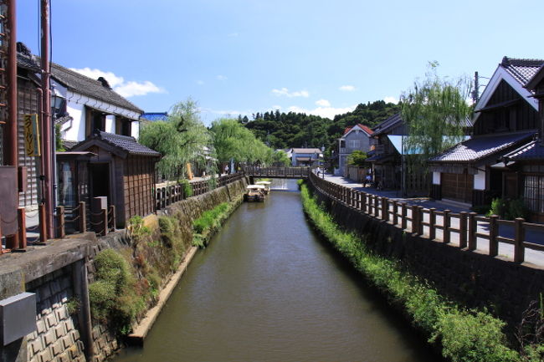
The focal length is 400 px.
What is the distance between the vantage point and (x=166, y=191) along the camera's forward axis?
17719mm

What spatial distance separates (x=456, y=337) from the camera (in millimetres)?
7488

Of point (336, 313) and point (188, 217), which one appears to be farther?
point (188, 217)

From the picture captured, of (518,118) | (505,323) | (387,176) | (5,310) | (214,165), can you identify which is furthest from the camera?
(387,176)

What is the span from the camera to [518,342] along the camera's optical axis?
694cm

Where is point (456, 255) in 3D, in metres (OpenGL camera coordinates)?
(4.46, -1.80, -9.55)

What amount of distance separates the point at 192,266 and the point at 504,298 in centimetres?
1194

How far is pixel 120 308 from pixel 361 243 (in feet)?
33.1

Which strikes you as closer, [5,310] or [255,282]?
[5,310]

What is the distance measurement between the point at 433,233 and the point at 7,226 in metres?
10.0

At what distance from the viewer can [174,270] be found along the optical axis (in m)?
14.5

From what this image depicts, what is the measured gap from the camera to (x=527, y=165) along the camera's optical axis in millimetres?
14492

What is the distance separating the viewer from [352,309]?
11.8m

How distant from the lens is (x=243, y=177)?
49.2m

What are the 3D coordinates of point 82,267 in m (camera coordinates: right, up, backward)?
(-3.85, -1.75, -8.02)

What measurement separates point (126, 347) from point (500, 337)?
7.79 meters

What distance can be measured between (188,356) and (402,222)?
790 centimetres

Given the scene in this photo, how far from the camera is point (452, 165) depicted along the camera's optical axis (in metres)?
20.6

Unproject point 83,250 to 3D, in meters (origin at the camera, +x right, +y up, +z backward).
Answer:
(-3.83, -1.41, -8.01)

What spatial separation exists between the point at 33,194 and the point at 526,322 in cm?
1449

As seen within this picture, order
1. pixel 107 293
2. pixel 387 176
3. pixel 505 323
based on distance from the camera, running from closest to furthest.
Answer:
pixel 505 323 < pixel 107 293 < pixel 387 176

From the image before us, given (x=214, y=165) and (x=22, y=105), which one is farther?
(x=214, y=165)

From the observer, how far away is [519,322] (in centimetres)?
716
